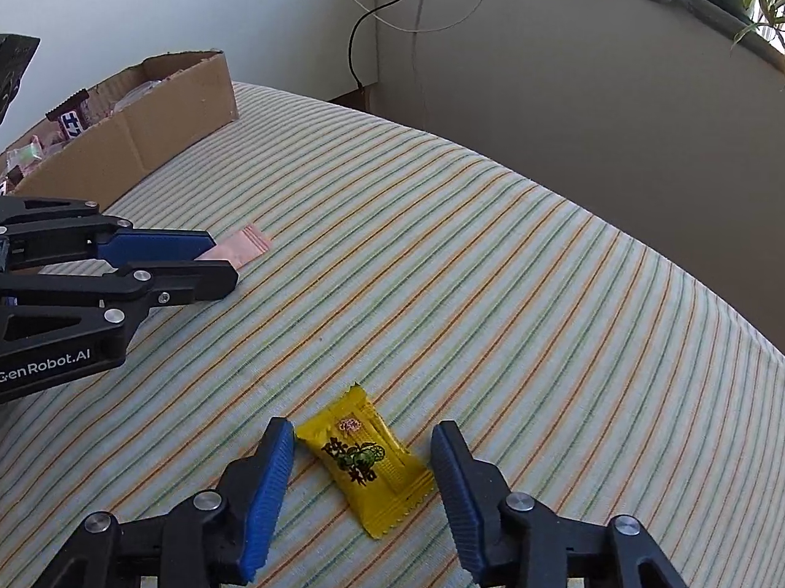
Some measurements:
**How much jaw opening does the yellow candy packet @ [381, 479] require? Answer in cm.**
2.4 cm

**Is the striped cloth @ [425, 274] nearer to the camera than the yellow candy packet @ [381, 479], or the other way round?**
the yellow candy packet

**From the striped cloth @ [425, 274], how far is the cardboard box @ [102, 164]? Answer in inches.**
8.7 in

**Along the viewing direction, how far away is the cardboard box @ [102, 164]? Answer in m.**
0.191 m

